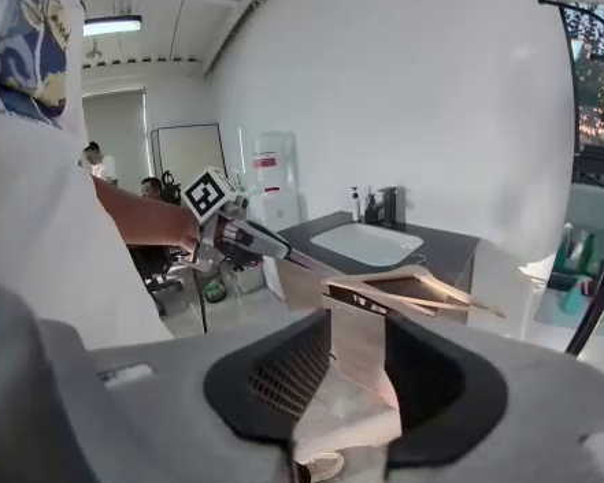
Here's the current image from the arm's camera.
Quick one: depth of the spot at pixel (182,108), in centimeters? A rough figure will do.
Approximately 287 centimeters
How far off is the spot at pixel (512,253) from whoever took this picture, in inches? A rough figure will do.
Approximately 20 inches
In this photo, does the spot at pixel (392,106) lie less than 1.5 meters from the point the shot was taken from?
Yep
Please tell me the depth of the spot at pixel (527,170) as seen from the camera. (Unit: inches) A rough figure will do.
Approximately 15 inches
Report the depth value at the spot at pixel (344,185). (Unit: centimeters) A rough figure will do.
Approximately 112 centimeters
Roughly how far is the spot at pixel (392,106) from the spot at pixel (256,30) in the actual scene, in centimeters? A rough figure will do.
Approximately 180 centimeters
